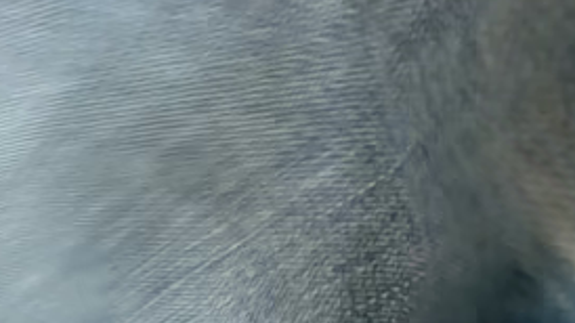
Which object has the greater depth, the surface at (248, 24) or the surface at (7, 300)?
the surface at (7, 300)
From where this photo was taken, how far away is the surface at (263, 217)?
12.4 centimeters
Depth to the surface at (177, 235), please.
12.9 centimeters
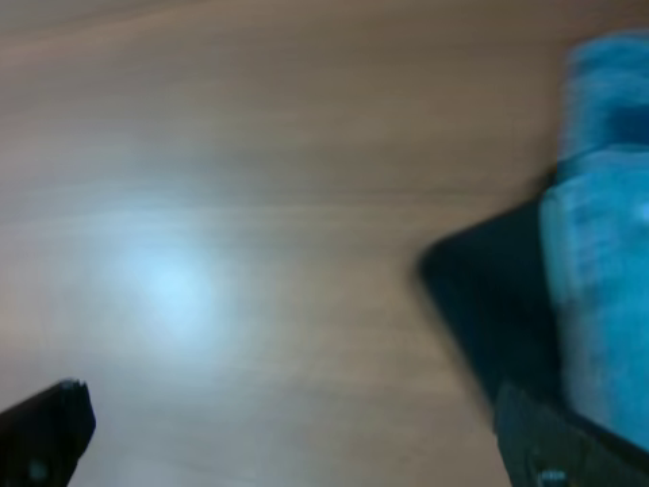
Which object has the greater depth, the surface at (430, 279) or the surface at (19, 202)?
the surface at (19, 202)
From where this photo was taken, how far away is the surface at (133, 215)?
43.0 centimeters
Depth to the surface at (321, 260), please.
37.2 centimeters
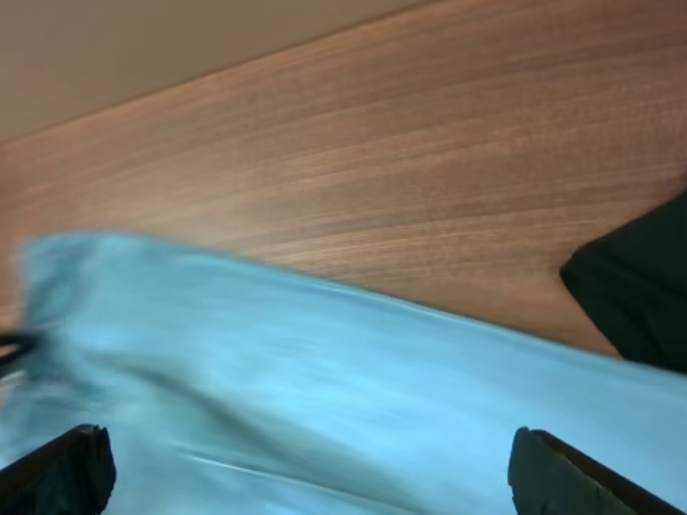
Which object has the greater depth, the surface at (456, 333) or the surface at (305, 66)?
the surface at (305, 66)
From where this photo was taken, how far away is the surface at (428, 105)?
49.0 centimeters
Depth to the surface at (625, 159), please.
41.4 centimeters
